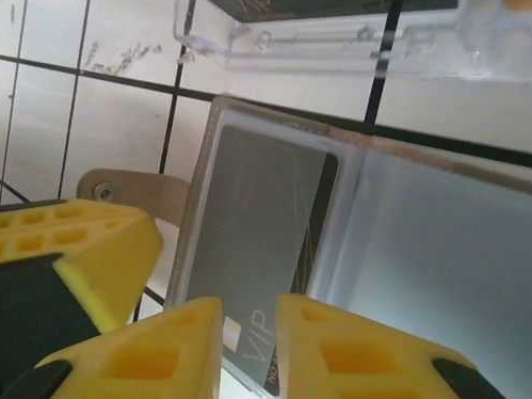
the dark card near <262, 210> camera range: 0.152 m.
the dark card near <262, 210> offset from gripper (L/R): 0.006 m to the right.
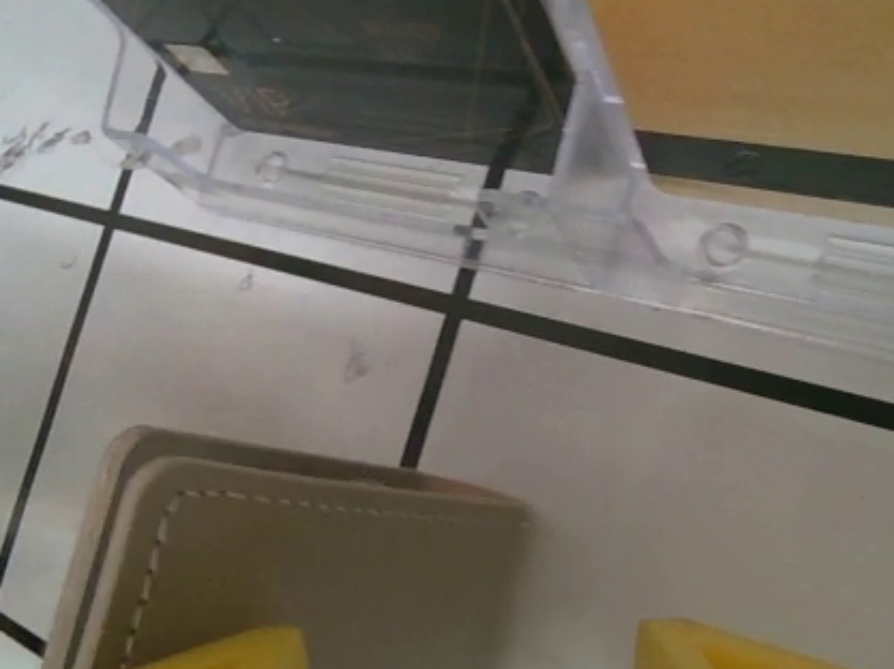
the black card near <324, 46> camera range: 0.139 m.
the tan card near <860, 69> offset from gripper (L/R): 0.045 m to the right.
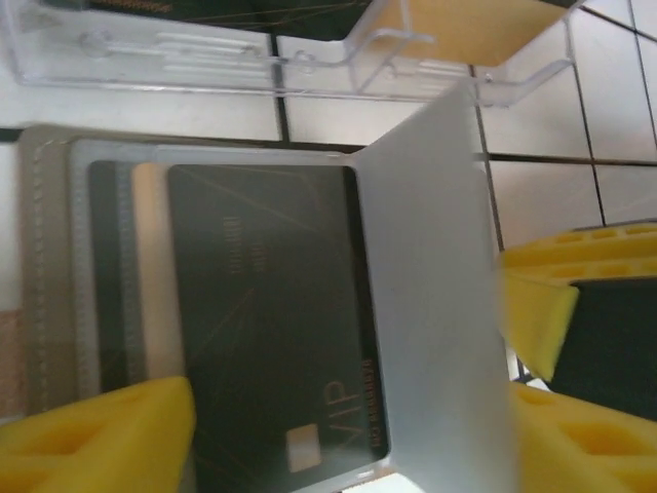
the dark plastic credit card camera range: 0.106 m.
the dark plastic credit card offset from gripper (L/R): 0.017 m to the left.
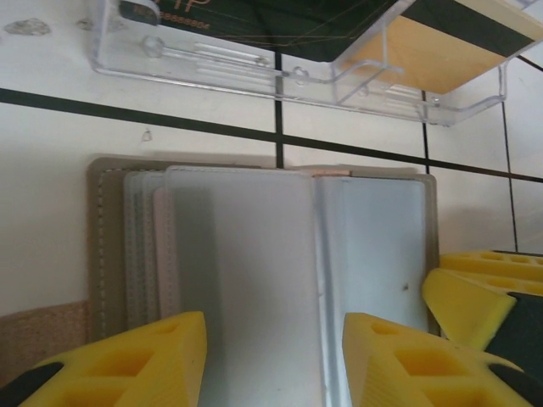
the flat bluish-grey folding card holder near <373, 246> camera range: 0.147 m.
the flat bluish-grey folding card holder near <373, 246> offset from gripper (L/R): 0.044 m to the right.
